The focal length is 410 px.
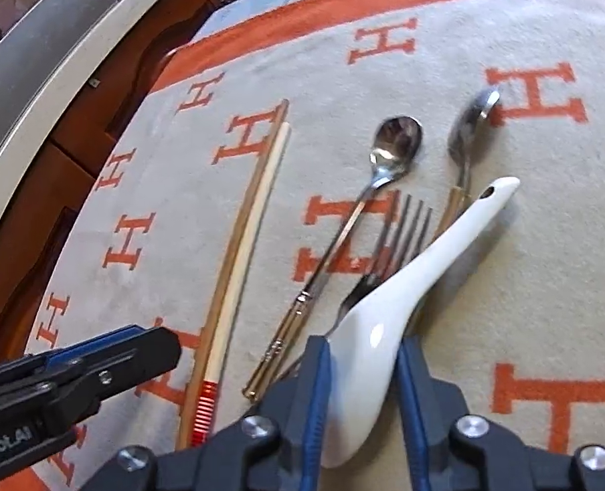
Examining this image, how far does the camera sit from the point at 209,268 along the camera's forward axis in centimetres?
21.2

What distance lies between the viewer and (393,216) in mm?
168

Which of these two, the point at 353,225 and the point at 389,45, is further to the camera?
the point at 389,45

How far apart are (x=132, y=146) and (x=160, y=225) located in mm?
148

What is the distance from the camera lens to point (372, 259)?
0.532ft

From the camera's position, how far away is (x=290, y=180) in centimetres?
21.2

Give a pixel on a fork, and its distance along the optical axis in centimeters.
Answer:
[394,243], 16.1 centimeters

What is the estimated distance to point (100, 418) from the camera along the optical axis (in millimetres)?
204

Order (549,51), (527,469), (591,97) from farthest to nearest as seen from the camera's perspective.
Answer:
(549,51)
(591,97)
(527,469)

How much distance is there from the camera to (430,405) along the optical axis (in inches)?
3.28

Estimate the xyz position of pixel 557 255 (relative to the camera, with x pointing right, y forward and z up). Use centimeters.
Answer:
(8.8, 12.3, -0.4)

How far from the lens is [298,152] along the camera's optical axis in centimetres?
22.1

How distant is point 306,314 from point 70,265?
25.2 centimetres

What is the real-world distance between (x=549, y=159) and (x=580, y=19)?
113 millimetres

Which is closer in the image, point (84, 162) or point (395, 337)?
point (395, 337)

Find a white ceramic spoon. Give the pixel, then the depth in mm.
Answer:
(401,304), 119 mm

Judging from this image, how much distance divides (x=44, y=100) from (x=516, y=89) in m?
0.454

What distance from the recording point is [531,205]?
0.137 m

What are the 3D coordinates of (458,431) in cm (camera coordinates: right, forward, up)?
(3.0, 7.2, -3.8)
